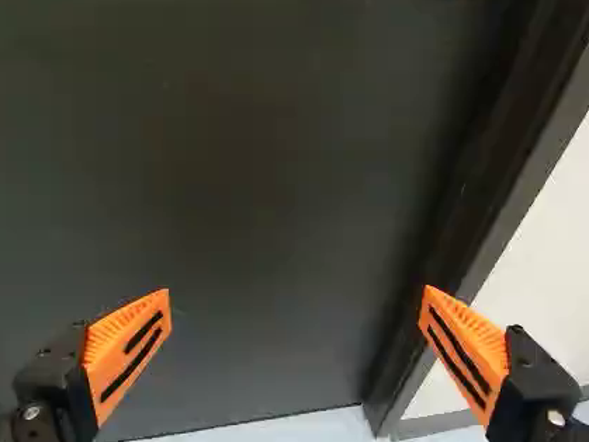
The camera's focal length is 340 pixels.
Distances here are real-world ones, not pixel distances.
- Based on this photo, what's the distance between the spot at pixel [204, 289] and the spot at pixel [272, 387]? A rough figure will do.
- around 37 cm
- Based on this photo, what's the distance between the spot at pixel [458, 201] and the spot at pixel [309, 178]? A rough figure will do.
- around 19 cm
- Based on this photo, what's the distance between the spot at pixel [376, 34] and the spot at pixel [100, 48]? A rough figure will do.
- around 25 cm
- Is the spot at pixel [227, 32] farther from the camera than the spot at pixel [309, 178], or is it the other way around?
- the spot at pixel [309, 178]
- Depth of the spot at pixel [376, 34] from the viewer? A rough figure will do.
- around 32 cm
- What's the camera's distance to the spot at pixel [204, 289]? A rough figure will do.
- around 52 cm
